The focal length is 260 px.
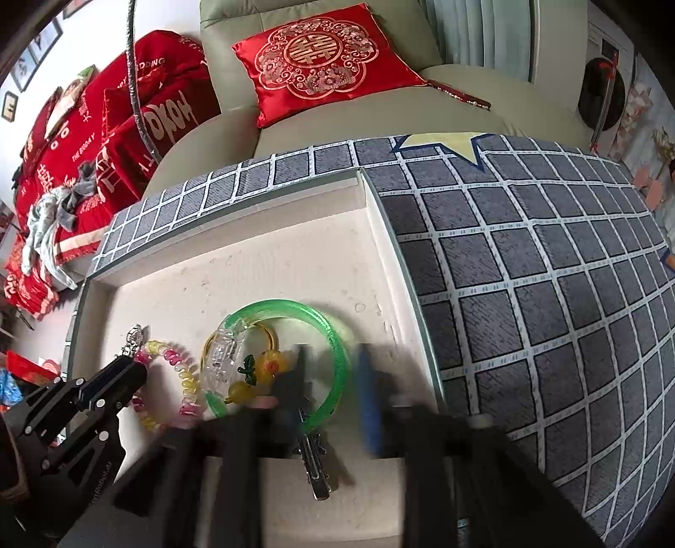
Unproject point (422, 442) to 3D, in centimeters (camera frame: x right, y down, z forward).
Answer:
(2.7, 4.5, 6.3)

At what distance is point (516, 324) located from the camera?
0.119 m

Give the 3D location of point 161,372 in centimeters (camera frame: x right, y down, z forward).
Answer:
(-11.9, 6.0, 14.8)

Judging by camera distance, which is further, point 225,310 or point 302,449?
point 225,310

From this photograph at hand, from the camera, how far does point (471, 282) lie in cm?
13.6

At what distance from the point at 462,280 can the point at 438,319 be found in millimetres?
29

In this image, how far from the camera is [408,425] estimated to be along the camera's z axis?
72mm

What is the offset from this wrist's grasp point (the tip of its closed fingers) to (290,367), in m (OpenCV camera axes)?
(-0.022, 0.005, 0.001)

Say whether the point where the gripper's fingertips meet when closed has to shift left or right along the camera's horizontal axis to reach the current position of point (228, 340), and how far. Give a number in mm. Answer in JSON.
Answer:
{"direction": "left", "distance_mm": 55}

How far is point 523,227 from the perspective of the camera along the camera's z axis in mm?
144

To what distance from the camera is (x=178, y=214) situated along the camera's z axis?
240mm

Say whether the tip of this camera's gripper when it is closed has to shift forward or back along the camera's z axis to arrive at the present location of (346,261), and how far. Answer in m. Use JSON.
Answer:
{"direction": "forward", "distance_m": 0.029}

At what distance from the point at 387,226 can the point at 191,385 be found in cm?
14.7

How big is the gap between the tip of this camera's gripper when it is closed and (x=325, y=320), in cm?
2.0

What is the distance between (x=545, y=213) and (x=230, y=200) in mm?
274

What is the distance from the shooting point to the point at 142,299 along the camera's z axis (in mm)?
186

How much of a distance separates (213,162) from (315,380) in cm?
44.5

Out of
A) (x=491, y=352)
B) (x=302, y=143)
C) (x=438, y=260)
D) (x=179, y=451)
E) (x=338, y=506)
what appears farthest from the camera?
(x=302, y=143)

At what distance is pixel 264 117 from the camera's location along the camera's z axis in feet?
1.665

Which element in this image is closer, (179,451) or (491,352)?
(179,451)

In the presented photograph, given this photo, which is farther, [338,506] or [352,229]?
[352,229]

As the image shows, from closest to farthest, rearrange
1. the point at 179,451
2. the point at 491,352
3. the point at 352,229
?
the point at 179,451
the point at 491,352
the point at 352,229

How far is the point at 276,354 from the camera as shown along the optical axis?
5.13 inches

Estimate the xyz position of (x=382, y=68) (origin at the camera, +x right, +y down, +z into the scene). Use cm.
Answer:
(12.2, -51.3, 43.8)

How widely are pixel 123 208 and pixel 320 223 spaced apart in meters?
0.773

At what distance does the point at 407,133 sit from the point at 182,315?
402mm

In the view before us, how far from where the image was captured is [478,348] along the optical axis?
0.119 meters
